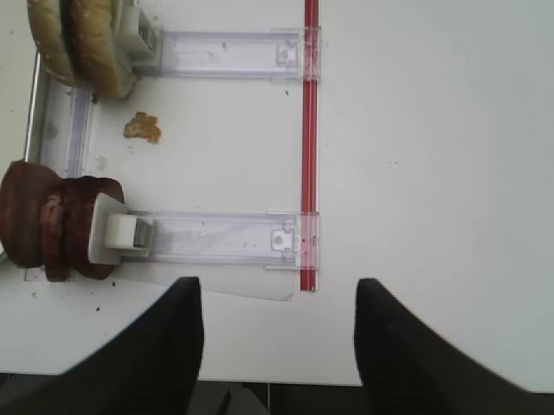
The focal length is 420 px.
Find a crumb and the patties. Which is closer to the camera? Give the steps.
Crumb: pixel (142, 127), depth ≈ 30.2 cm
Patties: pixel (51, 220), depth ≈ 23.2 cm
Comparison: 23.2 < 30.2
Closer: patties
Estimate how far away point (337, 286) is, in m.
0.280
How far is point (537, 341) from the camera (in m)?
0.273
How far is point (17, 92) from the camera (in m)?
0.306
